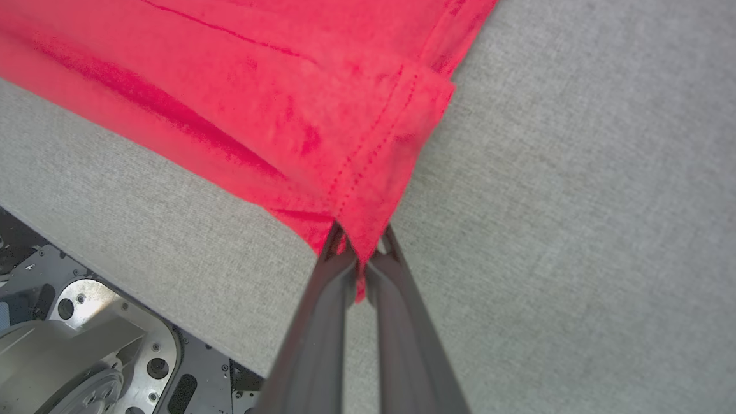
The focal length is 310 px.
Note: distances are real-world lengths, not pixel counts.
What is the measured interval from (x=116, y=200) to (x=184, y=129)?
6.4 centimetres

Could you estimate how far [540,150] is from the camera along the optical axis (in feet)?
0.452

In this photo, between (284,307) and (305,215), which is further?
(284,307)

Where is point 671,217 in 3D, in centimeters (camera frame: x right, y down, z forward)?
(13.6, 0.5, 13.8)

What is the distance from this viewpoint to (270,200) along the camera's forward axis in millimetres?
139

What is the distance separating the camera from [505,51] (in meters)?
0.134

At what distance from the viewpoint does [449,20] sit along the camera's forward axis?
12.8cm

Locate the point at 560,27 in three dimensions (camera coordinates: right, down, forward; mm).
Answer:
(84, -79, 133)

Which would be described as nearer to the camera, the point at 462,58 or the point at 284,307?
the point at 462,58

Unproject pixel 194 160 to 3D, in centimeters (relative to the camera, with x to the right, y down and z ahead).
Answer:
(-8.1, -2.2, 14.2)

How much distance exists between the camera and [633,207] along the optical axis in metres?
0.139

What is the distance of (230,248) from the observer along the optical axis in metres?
0.154

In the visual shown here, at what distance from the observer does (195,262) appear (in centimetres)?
16.0

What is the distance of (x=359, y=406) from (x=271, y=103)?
0.495 feet

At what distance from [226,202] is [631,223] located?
0.616 ft

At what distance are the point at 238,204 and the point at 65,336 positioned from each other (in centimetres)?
33.9

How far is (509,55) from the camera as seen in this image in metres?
0.134

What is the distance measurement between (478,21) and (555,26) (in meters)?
0.035

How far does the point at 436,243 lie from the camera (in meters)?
0.145

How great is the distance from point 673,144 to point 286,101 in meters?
0.170
